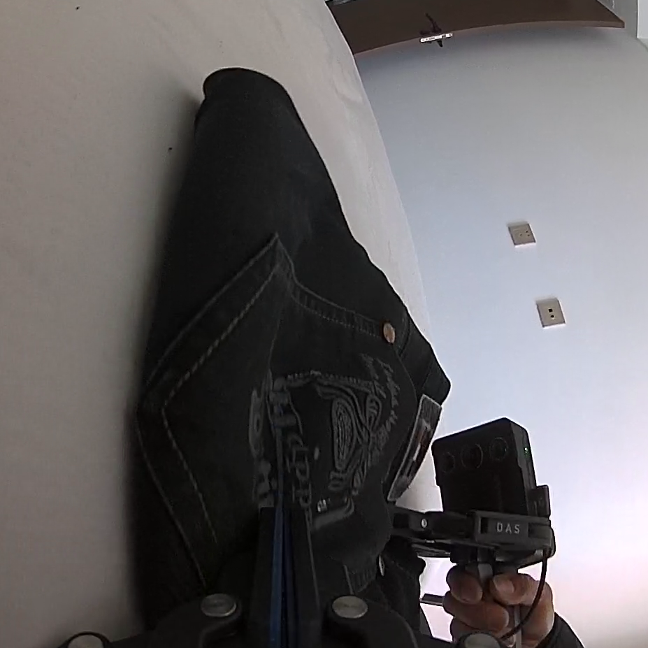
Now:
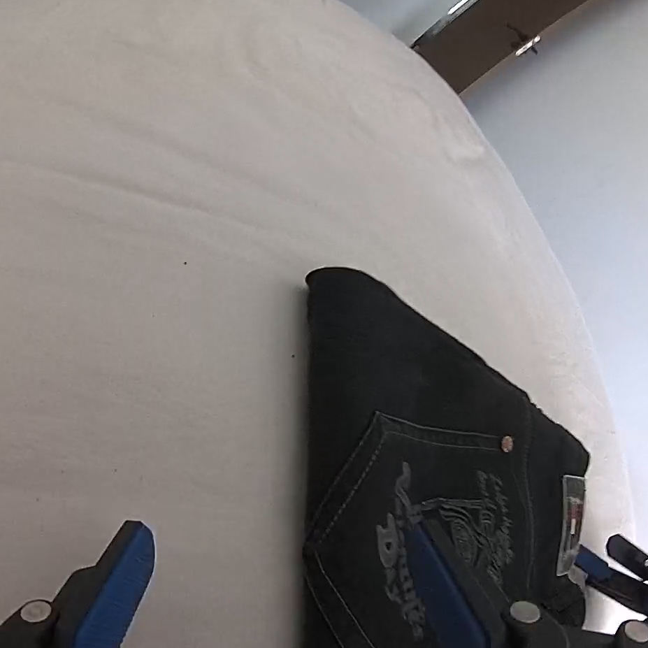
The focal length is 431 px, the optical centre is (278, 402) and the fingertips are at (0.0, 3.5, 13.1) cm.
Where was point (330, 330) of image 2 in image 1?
[225, 128]
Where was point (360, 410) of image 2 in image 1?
[250, 226]
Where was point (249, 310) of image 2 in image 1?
[140, 88]
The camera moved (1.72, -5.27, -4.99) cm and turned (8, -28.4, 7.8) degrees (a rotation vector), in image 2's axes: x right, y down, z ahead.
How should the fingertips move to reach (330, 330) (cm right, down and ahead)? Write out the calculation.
Match in image 1: (225, 128)
Lens distortion: too large to triangulate
Depth by eye ≈ 20.3 cm
Right of the camera = (x − centre x) × depth / focal length = (330 − 278) × 20.3 / 431 = 2.4 cm
Down from the camera = (y − centre y) × depth / focal length = (330 − 402) × 20.3 / 431 = -3.4 cm
From the fingertips = (right, down, depth) − fingertips = (2.4, -3.4, 20.3) − (0.0, 3.5, 13.1) = (2.4, -6.9, 7.2) cm
Is that point where the fingertips would close? no
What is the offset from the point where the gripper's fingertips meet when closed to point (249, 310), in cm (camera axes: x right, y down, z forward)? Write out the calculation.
Match in image 1: (140, 88)
Lens distortion: too large to triangulate
Depth by eye ≈ 20.6 cm
Right of the camera = (x − centre x) × depth / focal length = (249 − 278) × 20.6 / 431 = -1.4 cm
Down from the camera = (y − centre y) × depth / focal length = (310 − 402) × 20.6 / 431 = -4.4 cm
From the fingertips = (right, down, depth) − fingertips = (-1.4, -4.4, 20.6) − (0.0, 3.5, 13.1) = (-1.4, -7.9, 7.5) cm
Is that point where the fingertips would close? no
